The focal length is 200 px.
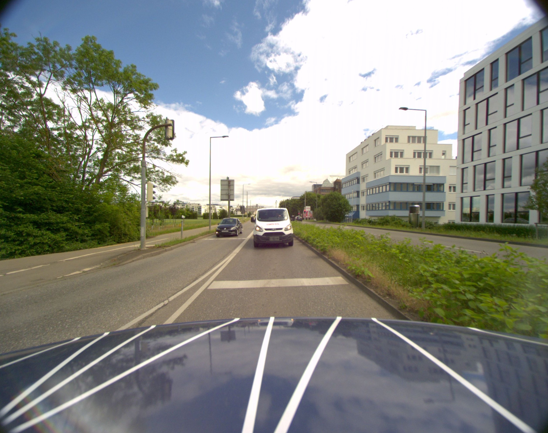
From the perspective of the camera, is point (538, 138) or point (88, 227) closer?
point (88, 227)

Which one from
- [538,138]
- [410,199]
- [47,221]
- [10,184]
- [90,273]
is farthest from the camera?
[410,199]

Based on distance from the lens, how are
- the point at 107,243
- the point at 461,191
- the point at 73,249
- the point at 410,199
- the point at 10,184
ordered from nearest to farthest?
the point at 10,184, the point at 73,249, the point at 107,243, the point at 461,191, the point at 410,199

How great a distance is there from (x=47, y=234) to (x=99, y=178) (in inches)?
260

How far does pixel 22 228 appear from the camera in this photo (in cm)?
830

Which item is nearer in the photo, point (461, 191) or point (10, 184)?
point (10, 184)

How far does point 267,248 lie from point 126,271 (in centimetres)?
576

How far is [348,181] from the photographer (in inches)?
2315

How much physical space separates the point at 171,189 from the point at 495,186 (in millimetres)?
33431

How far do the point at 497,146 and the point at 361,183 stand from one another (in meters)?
31.9

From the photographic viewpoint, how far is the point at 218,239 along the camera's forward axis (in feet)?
47.5

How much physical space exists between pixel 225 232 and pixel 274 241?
20.6ft

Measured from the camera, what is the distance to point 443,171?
40.2 metres

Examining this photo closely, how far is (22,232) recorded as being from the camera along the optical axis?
818 centimetres

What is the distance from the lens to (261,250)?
381 inches

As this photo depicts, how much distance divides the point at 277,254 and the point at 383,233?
1215 cm

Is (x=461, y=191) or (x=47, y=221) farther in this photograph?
(x=461, y=191)

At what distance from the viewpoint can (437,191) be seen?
1554 inches

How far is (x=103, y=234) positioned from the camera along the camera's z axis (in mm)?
12540

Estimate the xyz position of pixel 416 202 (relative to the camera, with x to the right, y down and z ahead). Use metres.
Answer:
(28.85, -2.82, 40.31)

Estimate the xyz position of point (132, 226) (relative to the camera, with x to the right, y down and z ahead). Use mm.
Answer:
(-10305, 726, 14343)

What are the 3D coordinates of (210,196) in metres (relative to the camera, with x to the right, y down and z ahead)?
(-6.68, -2.15, 20.98)

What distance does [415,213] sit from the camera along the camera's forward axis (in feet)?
98.0
